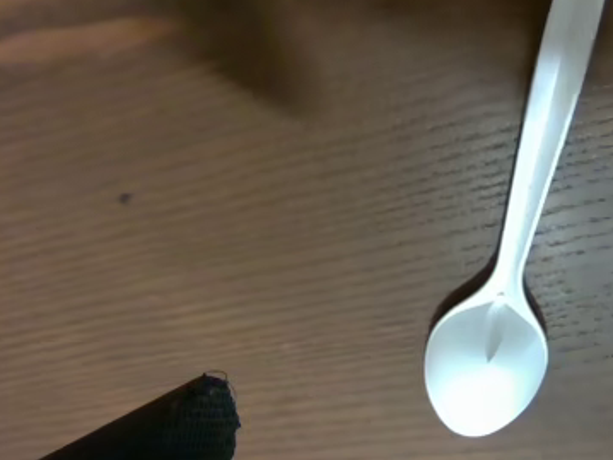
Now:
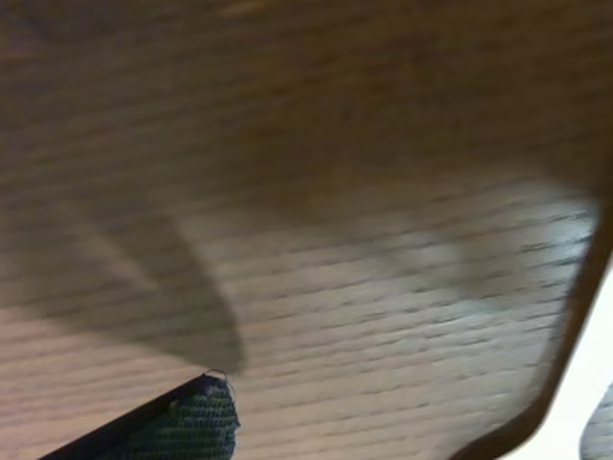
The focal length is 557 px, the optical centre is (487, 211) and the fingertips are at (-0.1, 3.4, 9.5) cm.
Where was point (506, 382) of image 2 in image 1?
[470, 239]
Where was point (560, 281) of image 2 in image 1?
[495, 160]
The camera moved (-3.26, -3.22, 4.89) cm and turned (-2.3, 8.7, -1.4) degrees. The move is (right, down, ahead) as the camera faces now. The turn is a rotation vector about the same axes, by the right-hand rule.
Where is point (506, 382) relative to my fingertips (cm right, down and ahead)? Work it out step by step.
Match in image 1: (470, 239)
Lens distortion: small
Corrected for the turn = (470, 239) rotated by (2.3, -8.7, 1.4) degrees = (384, 215)
Shift in y = 215 - 382 = -167 px
Pixels from centre = 215 - 211 = 4 px
Depth = (focal length × move down - pixels from centre × move ahead) / shift = (557 × (-3.22) - 4 × 4.89) / (-167) = (-1793.54 - 19.56) / (-167) = -1813.1 / (-167) = 10.9 cm
Right of the camera = (x - centre x) × depth / focal length = (506 - 487) × 10.9 / 557 = 0.4 cm
Down from the camera = (y - centre y) × depth / focal length = (382 - 211) × 10.9 / 557 = 3.3 cm
From the fingertips = (right, down, depth) - fingertips = (0.4, 3.3, 10.9) - (-0.1, 3.4, 9.5) = (0.5, -0.1, 1.4) cm
Would the fingertips close on that exact spot? maybe
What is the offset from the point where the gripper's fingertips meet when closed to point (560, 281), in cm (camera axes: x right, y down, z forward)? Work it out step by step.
Match in image 1: (495, 160)
Lens distortion: small
Corrected for the turn = (495, 160) rotated by (2.3, -8.7, 1.4) degrees = (411, 136)
Shift in x = 411 - 560 = -149 px
Pixels from centre = 411 - 487 = -76 px
Depth = (focal length × move right - pixels from centre × move ahead) / shift = (557 × (-3.26) - (-76) × 4.89) / (-149) = (-1815.82 - (-371.64)) / (-149) = -1444.18 / (-149) = 9.7 cm
Right of the camera = (x - centre x) × depth / focal length = (560 - 487) × 9.7 / 557 = 1.3 cm
Down from the camera = (y - centre y) × depth / focal length = (281 - 211) × 9.7 / 557 = 1.2 cm
From the fingertips = (right, down, depth) - fingertips = (1.3, 1.2, 9.7) - (-0.1, 3.4, 9.5) = (1.4, -2.2, 0.2) cm
Would the fingertips close on that exact spot? no
